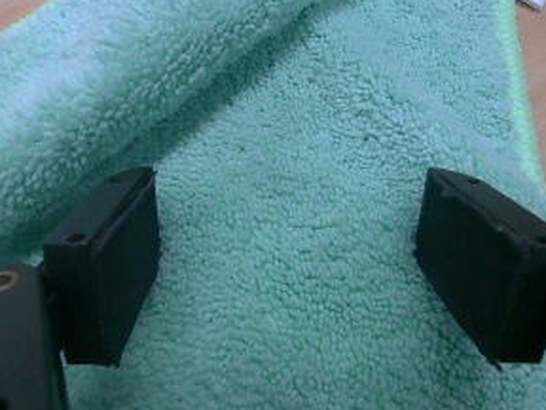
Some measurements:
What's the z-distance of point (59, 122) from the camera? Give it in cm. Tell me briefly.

Maybe 9.2cm.

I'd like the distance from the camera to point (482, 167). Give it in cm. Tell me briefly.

10.2cm from the camera.

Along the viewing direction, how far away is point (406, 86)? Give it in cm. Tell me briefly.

Maybe 11.4cm.

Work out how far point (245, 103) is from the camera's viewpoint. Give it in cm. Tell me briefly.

About 11.4cm.

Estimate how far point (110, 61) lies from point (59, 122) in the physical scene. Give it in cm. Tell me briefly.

2.4cm

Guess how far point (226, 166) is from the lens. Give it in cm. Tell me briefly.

10.5cm or so.

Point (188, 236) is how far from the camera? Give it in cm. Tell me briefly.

Point (188, 236) sits about 9.9cm away.

